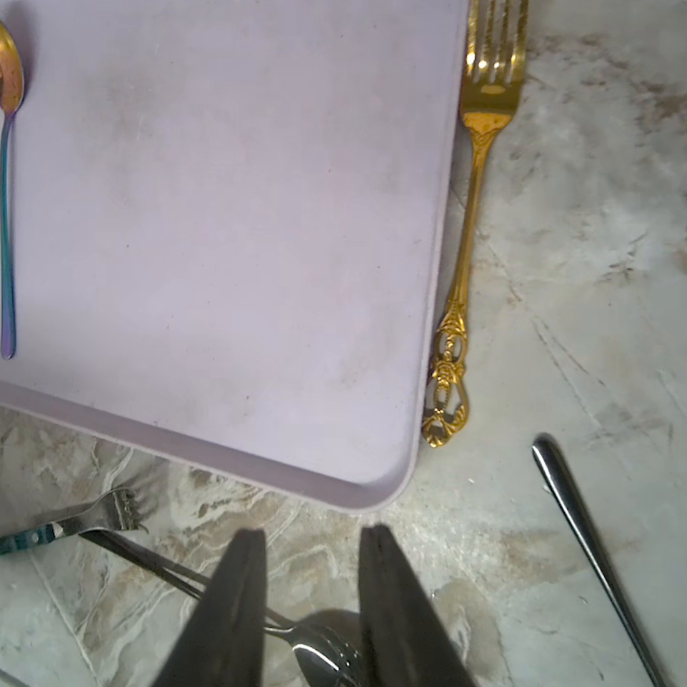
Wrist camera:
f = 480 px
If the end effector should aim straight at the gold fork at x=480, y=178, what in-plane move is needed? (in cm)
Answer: right by 7.5, up by 2.7
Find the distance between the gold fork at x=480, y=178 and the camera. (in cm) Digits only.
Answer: 22.1
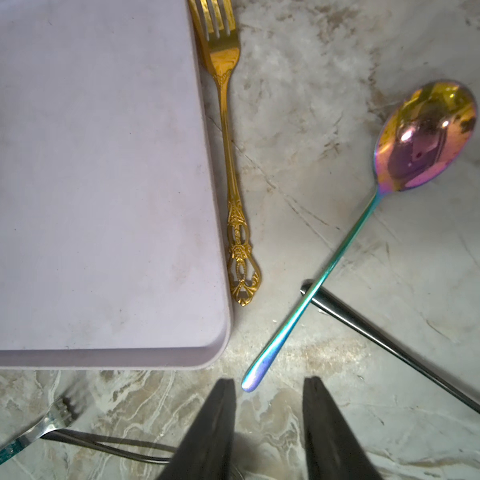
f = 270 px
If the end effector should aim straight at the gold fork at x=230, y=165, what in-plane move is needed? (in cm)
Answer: left by 2.7, up by 5.0
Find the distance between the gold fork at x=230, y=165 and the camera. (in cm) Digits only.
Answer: 17.2
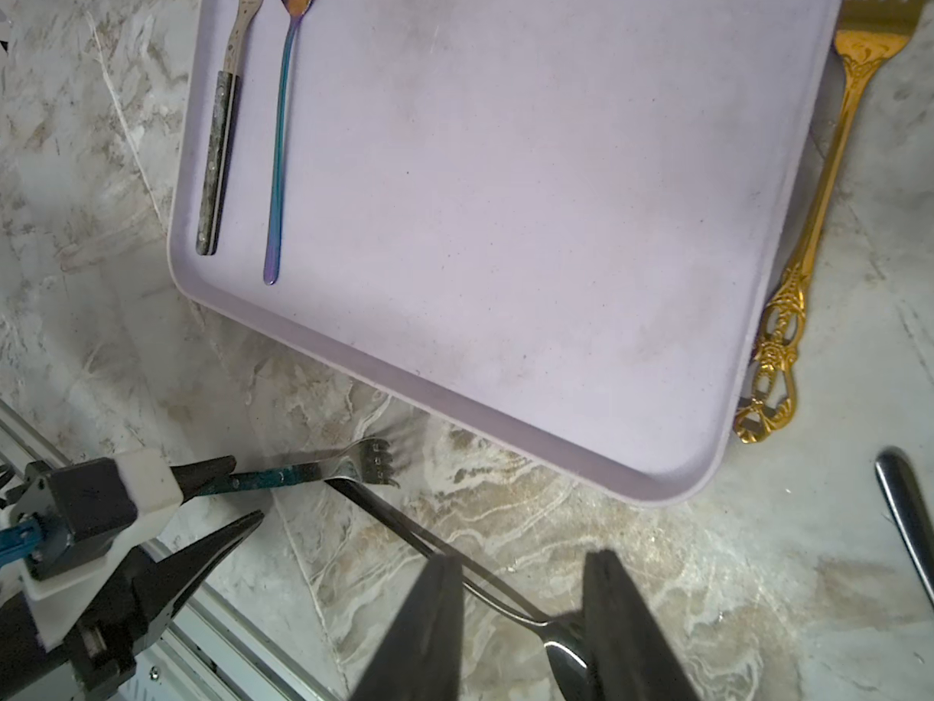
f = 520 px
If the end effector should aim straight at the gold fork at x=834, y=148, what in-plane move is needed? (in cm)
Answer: right by 11.2, up by 4.6
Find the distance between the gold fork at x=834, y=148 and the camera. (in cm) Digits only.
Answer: 18.9
